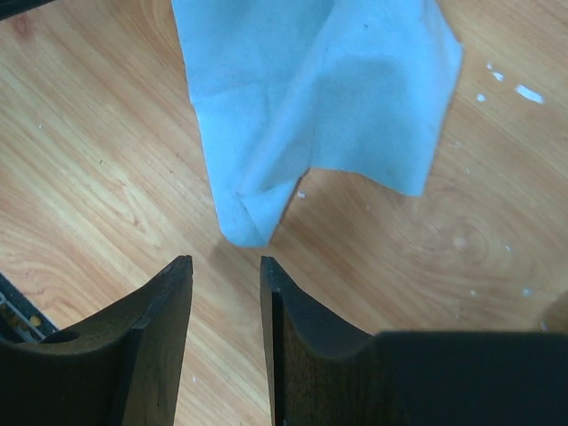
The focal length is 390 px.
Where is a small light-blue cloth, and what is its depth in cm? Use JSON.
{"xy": [322, 76], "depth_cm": 12.0}
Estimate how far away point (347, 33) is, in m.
0.112
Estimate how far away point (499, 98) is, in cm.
12.4
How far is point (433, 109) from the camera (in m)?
0.118
